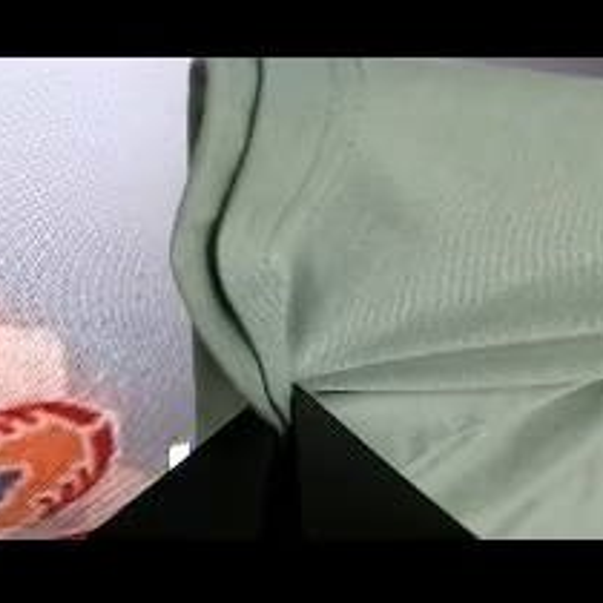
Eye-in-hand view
Measured from the camera, the spot at x=70, y=423 is 200 millimetres away.
The spot at x=73, y=314 is at a depth of 184 millimetres.
The real-world distance between the spot at x=73, y=314 and the spot at x=41, y=156 is approximately 44 millimetres.
Of the spot at x=130, y=179 and the spot at x=35, y=440, the lower depth value goes to the spot at x=130, y=179.
The spot at x=41, y=156 has a depth from the camera of 161 millimetres.
By my estimate, the spot at x=182, y=145 is 170 millimetres from the camera.
The depth of the spot at x=10, y=354 is 183 millimetres.
